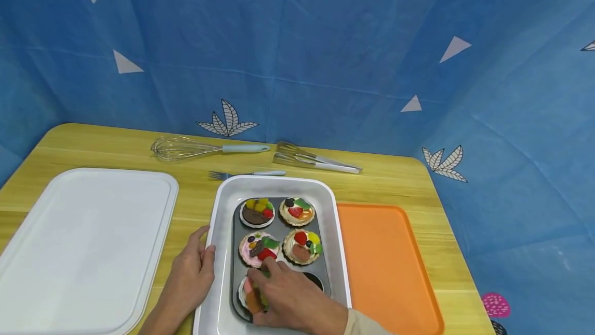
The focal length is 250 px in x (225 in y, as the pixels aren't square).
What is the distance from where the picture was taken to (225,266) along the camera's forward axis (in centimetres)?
48.1

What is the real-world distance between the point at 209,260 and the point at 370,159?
516mm

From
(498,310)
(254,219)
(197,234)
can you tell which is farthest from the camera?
(498,310)

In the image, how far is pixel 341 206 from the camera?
62.8 centimetres

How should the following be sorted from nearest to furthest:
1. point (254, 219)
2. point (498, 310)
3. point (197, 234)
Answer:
point (197, 234), point (254, 219), point (498, 310)

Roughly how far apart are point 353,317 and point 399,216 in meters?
0.339

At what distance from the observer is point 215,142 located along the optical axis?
663 millimetres

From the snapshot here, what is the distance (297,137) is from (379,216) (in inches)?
12.31

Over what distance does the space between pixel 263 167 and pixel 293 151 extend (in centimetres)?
10.0

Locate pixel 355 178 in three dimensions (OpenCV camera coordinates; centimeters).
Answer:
(15.7, 3.4, 68.5)

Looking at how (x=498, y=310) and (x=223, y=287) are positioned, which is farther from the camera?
(x=498, y=310)

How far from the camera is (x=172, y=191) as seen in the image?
556mm

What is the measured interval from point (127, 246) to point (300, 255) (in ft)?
1.096

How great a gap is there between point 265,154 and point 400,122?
36.4 centimetres

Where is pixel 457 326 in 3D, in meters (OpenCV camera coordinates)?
(0.314, 0.346, 0.487)

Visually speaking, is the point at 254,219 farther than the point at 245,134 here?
No

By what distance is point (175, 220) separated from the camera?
1.723ft

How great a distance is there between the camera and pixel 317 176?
66.6cm

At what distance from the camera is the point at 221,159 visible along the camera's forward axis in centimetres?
63.3

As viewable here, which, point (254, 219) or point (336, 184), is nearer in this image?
point (254, 219)

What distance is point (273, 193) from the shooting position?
599 mm

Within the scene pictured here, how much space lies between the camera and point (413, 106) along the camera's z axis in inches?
23.59

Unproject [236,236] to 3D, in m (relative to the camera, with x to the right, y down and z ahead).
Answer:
(-0.121, 0.154, 0.496)
